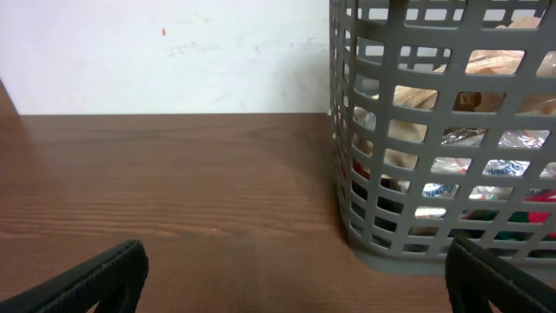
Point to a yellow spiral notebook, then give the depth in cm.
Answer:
not in frame
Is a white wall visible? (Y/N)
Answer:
Y
